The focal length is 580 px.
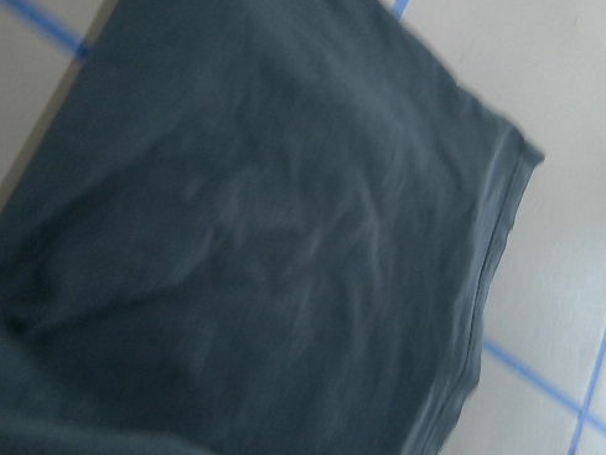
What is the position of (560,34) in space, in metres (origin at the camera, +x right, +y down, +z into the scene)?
(0.245, -0.184, 0.554)

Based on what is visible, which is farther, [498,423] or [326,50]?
[498,423]

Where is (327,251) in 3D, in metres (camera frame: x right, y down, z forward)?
(0.017, 0.016, 0.392)

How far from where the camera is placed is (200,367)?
33.3 centimetres

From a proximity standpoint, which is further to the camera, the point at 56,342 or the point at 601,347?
the point at 601,347

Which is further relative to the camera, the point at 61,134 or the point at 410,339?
the point at 410,339

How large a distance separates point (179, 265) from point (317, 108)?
0.143m

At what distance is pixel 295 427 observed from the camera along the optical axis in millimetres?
370

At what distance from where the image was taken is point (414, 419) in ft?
1.417

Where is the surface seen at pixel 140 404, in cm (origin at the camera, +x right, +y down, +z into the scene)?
(-8.9, 9.7, 31.4)

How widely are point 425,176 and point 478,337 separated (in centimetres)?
14.2

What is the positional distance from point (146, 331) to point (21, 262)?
0.242 feet

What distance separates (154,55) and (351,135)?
0.149 m

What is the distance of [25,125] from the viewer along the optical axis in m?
0.294

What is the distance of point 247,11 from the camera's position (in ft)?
1.170

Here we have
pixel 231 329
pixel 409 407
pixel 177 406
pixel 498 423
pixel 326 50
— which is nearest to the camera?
pixel 177 406

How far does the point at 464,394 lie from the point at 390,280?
0.411 feet

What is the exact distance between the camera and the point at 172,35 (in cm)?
32.1

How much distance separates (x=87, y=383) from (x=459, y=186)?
0.308 meters

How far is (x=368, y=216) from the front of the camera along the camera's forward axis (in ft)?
1.357

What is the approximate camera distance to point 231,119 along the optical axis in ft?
1.156

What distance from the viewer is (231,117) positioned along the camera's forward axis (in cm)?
35.2

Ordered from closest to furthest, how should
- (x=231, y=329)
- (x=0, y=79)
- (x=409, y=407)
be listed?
(x=0, y=79) < (x=231, y=329) < (x=409, y=407)
